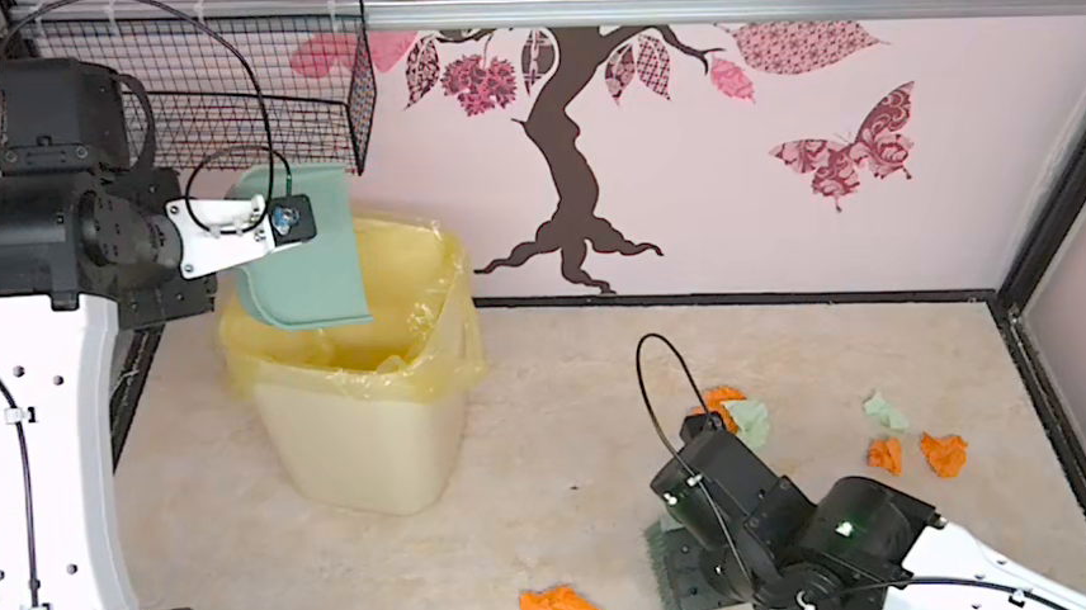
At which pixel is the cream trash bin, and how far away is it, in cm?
(348, 447), 94.5 cm
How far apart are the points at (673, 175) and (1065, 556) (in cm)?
62.0
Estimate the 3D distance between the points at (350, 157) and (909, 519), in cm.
60.1
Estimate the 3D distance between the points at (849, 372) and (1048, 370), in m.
0.288
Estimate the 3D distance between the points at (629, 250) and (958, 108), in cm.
42.7
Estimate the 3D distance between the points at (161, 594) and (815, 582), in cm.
71.6
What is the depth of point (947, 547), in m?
0.520
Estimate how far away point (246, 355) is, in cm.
82.7
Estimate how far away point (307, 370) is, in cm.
80.6
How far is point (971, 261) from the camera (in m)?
1.263
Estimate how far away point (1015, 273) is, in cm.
123.2
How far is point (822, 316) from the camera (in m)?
1.222
